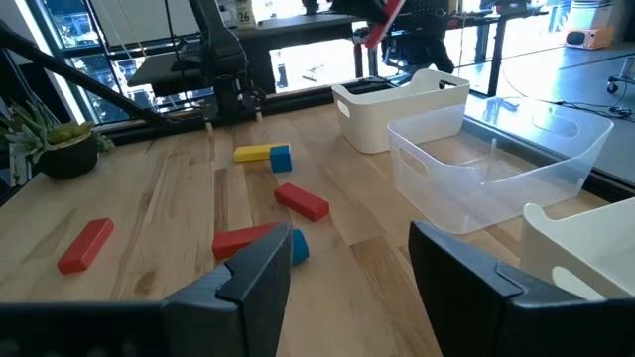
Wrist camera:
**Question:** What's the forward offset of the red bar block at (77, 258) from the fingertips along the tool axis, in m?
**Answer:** about 0.186 metres

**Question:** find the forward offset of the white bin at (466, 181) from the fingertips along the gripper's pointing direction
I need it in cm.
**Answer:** about 17.2 centimetres

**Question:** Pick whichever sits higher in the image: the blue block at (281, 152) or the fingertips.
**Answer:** the blue block at (281, 152)

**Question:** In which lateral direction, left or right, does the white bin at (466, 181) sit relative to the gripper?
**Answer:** right

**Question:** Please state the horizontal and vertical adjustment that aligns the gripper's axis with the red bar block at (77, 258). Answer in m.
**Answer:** 0.266 metres to the left, 0.138 metres down

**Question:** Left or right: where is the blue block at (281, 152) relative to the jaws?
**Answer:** left

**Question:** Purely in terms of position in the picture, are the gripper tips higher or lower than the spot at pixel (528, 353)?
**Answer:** higher

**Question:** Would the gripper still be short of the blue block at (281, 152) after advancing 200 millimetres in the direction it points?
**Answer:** yep

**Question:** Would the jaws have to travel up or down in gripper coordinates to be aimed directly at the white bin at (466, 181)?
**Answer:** down

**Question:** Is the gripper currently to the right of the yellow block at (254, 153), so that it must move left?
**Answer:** yep

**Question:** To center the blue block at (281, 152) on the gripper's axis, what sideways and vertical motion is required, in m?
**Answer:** 0.071 metres to the left, 0.072 metres down

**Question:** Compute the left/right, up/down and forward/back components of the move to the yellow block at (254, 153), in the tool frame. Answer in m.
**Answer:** 0.120 metres to the left, 0.086 metres down, 0.402 metres forward

